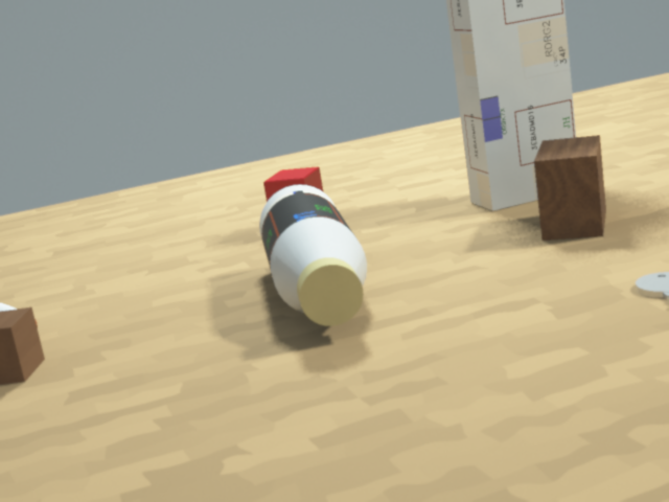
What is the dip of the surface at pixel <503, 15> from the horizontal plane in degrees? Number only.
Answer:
90
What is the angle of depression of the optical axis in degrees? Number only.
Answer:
16
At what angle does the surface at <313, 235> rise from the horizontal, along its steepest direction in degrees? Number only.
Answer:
22
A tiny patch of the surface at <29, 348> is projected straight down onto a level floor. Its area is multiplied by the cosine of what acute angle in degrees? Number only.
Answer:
90
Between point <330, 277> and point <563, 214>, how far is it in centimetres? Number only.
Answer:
17.2
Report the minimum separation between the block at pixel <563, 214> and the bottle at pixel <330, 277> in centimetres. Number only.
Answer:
10.9
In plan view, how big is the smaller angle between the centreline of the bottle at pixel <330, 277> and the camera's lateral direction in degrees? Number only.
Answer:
82
